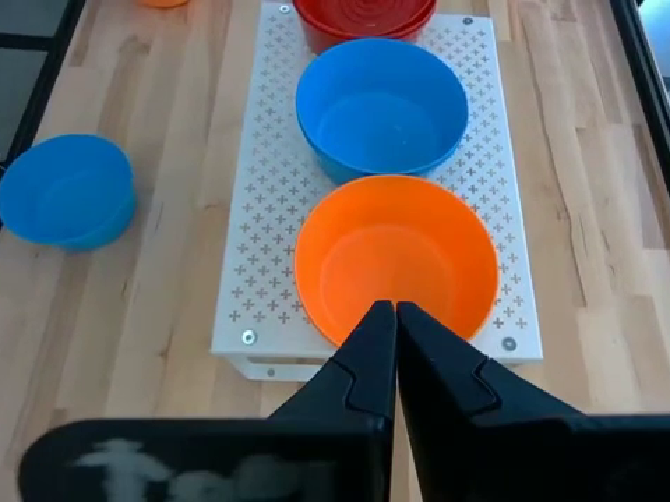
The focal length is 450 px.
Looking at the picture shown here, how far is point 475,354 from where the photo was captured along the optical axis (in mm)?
76

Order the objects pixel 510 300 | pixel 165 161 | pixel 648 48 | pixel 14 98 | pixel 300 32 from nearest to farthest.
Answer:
1. pixel 510 300
2. pixel 300 32
3. pixel 165 161
4. pixel 648 48
5. pixel 14 98

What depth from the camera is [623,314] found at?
444 millimetres

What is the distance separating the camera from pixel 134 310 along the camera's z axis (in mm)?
440

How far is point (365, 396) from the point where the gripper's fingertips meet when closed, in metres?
0.05

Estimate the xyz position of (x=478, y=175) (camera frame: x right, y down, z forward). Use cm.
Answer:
(11.2, -5.9, 34.9)

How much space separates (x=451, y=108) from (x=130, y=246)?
13.19 inches

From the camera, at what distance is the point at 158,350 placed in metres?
0.42

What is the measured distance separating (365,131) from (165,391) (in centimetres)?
28.3

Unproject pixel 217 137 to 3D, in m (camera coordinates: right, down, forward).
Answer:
(-0.132, -0.128, 0.520)

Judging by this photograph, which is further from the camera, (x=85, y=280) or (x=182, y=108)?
(x=182, y=108)

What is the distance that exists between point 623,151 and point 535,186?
0.428ft

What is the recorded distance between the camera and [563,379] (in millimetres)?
418

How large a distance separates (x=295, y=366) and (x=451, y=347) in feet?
0.94

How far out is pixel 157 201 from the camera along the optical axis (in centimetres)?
48.6

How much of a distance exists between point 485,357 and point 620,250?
490 millimetres

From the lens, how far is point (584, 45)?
0.60 m

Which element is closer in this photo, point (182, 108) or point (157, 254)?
point (157, 254)

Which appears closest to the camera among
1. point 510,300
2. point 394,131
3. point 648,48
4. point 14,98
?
point 510,300

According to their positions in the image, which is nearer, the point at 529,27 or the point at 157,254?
the point at 157,254

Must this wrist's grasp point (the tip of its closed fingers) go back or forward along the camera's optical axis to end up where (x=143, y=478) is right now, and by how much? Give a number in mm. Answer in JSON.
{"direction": "back", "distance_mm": 73}

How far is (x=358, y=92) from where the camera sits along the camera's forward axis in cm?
35.7

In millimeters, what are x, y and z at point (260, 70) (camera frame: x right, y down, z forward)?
(-62, -152, 385)

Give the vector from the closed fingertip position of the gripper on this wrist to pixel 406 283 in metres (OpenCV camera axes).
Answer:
(0.029, 0.003, 0.179)

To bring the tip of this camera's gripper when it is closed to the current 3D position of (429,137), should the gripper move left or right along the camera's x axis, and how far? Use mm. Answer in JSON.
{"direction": "right", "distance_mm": 54}

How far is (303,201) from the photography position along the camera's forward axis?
0.34 metres

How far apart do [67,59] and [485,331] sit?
571mm
